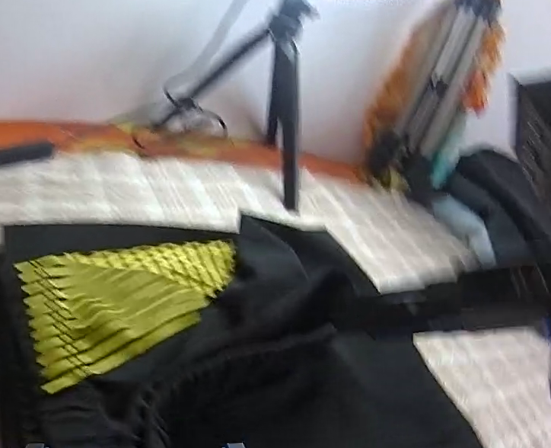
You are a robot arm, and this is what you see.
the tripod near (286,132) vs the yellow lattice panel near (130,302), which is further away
The tripod.

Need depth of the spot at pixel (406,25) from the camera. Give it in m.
About 0.556m.

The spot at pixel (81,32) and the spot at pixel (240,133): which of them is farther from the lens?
The spot at pixel (240,133).

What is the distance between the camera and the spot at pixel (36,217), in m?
About 0.287m.

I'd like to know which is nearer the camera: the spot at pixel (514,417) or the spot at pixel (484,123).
The spot at pixel (514,417).

